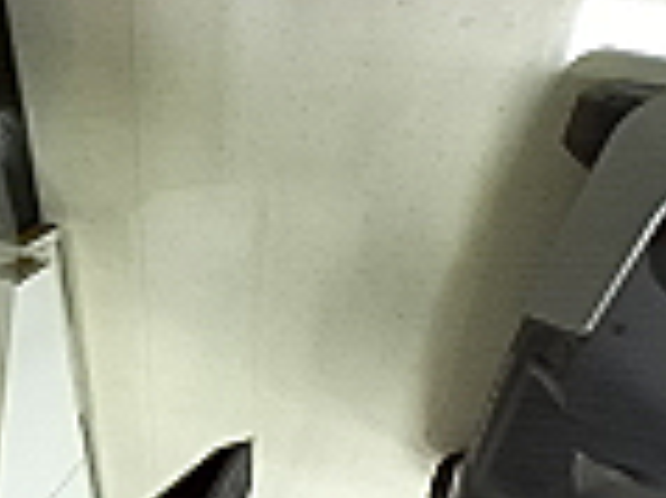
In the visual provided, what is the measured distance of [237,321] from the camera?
34.00 inches

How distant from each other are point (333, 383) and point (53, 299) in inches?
19.92

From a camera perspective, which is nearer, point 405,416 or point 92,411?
point 405,416

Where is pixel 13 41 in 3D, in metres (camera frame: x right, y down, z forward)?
(-0.472, -0.307, 0.745)

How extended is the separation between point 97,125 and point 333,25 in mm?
397

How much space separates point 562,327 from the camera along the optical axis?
1.258 feet

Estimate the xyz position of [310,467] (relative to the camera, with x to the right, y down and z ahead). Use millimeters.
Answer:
(-43, 424, 982)

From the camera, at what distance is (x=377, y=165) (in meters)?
0.674

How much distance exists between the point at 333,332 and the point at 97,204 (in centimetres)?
43.9

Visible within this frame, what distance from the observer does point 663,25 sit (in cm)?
51.1

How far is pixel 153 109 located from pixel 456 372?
597mm

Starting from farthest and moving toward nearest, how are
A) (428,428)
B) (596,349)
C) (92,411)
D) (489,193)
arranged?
1. (92,411)
2. (428,428)
3. (489,193)
4. (596,349)

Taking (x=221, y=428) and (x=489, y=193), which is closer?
(x=489, y=193)

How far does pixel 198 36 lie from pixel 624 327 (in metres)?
0.595

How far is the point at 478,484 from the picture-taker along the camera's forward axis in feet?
1.762

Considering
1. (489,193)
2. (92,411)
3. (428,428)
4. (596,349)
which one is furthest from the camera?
(92,411)

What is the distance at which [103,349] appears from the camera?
99.0 centimetres

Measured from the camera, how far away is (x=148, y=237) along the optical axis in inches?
32.91

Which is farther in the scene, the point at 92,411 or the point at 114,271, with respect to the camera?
the point at 92,411

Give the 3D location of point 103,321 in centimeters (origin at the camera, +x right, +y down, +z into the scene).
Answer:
(-43.1, 13.7, 95.2)

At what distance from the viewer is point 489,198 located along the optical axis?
2.115 feet

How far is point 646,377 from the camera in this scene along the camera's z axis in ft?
1.226

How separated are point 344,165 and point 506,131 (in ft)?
0.695
